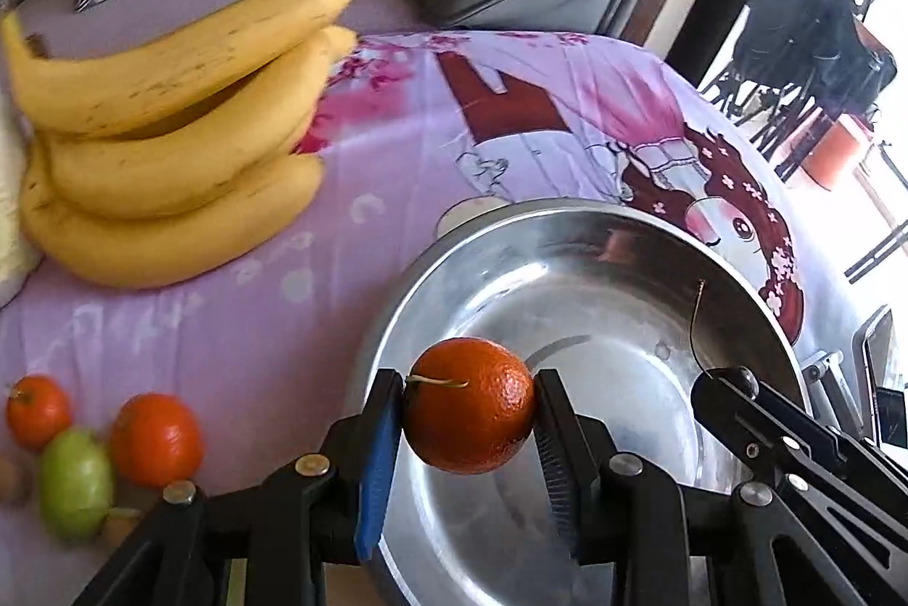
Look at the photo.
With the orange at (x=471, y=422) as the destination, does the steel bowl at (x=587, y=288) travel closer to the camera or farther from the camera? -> closer
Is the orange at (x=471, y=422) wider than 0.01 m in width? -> yes
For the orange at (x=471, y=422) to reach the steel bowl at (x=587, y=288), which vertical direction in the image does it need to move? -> up
